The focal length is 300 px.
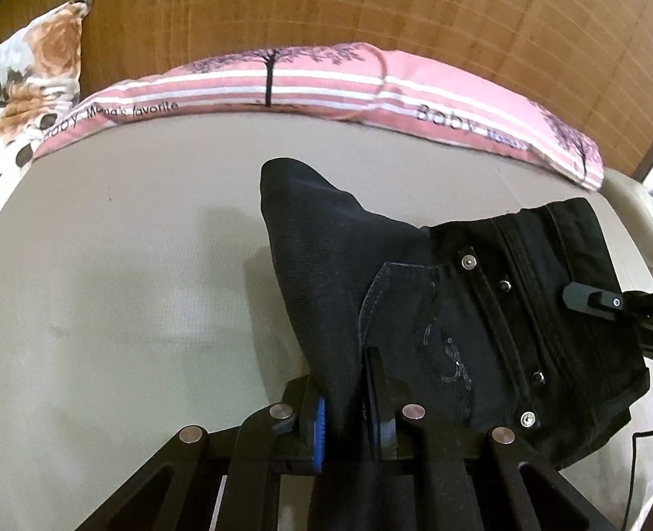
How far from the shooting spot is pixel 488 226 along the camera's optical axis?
0.562 feet

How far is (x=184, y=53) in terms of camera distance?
0.388 metres

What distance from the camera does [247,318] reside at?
0.197 meters

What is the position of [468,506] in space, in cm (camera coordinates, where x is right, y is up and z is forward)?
(2.8, -4.9, 4.0)

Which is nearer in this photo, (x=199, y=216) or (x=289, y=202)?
(x=289, y=202)

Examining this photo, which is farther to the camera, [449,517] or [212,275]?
[212,275]

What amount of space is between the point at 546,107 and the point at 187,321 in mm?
748

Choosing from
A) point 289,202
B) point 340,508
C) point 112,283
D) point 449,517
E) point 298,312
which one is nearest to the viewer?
point 449,517

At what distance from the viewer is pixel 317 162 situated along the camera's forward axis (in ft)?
0.982

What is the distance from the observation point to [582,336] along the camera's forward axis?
12.6 centimetres

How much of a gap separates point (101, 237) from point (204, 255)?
0.115m

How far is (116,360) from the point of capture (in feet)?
0.531

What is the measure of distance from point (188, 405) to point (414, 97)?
39.5cm

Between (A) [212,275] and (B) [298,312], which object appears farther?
(A) [212,275]

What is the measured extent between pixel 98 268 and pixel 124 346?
0.267 feet

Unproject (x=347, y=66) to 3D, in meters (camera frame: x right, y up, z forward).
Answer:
(0.021, 0.248, 0.308)

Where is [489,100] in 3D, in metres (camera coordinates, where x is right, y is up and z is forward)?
(0.233, 0.246, 0.336)

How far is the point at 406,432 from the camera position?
71 mm

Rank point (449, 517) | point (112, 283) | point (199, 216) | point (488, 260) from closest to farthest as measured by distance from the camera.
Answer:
point (449, 517)
point (488, 260)
point (112, 283)
point (199, 216)

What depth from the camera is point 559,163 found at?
1.252 feet

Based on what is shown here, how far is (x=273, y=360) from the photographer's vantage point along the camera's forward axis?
183mm

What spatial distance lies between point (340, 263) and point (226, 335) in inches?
4.09

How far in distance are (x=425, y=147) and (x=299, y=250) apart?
1.012 feet
